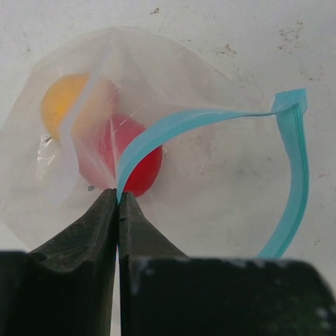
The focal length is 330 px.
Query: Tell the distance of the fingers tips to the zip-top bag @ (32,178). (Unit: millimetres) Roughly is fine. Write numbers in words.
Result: Two hundred fifty-nine millimetres
